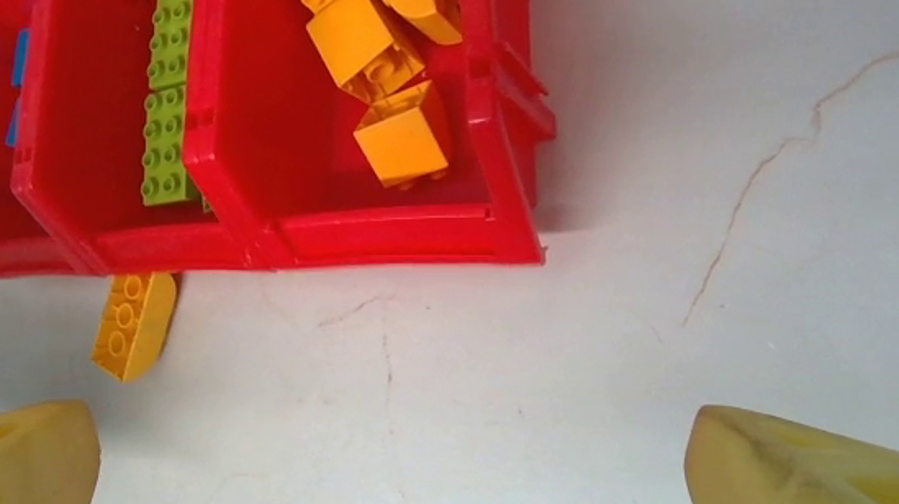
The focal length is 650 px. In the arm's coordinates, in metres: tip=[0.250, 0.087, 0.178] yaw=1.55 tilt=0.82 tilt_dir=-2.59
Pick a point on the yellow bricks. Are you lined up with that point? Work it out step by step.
Yellow bricks: at (387, 41)
Going straight down, the gripper lands at: (617, 371)
Error right in the image ≈ -0.076 m
Error up in the image ≈ 0.131 m
Image right, in the arm's axes = (cos(yaw), sin(yaw)) = (cos(1.55), sin(1.55)) = (0.021, 1.000)
Image up, in the arm's axes = (-sin(yaw), cos(yaw)) = (-1.000, 0.021)
Move = error right × image right + error up × image up = -0.076 × (0.021, 1.000) + 0.131 × (-1.000, 0.021) = (-0.133, -0.073) m
Target = tip + move = (0.250, 0.087) + (-0.133, -0.073) = (0.117, 0.014) m
Distance to move = √((-0.133)² + (-0.073)²) = 0.152 m
Lined up (within 0.02 m)? 0.152 ≥ 0.02, so no
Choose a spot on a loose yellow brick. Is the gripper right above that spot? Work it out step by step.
Loose yellow brick: at (133, 323)
Going straight down, the gripper lands at: (617, 371)
Error right in the image ≈ -0.239 m
Error up in the image ≈ 0.017 m
Image right, in the arm's axes = (cos(yaw), sin(yaw)) = (cos(1.55), sin(1.55)) = (0.021, 1.000)
Image up, in the arm's axes = (-sin(yaw), cos(yaw)) = (-1.000, 0.021)
Move = error right × image right + error up × image up = -0.239 × (0.021, 1.000) + 0.017 × (-1.000, 0.021) = (-0.022, -0.239) m
Target = tip + move = (0.250, 0.087) + (-0.022, -0.239) = (0.228, -0.152) m
Distance to move = √((-0.022)² + (-0.239)²) = 0.240 m
Lined up (within 0.02 m)? 0.240 ≥ 0.02, so no
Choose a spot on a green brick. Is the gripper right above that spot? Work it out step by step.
Green brick: at (166, 97)
Going straight down, the gripper lands at: (617, 371)
Error right in the image ≈ -0.219 m
Error up in the image ≈ 0.136 m
Image right, in the arm's axes = (cos(yaw), sin(yaw)) = (cos(1.55), sin(1.55)) = (0.021, 1.000)
Image up, in the arm's axes = (-sin(yaw), cos(yaw)) = (-1.000, 0.021)
Move = error right × image right + error up × image up = -0.219 × (0.021, 1.000) + 0.136 × (-1.000, 0.021) = (-0.141, -0.216) m
Target = tip + move = (0.250, 0.087) + (-0.141, -0.216) = (0.109, -0.129) m
Distance to move = √((-0.141)² + (-0.216)²) = 0.258 m
Lined up (within 0.02 m)? 0.258 ≥ 0.02, so no
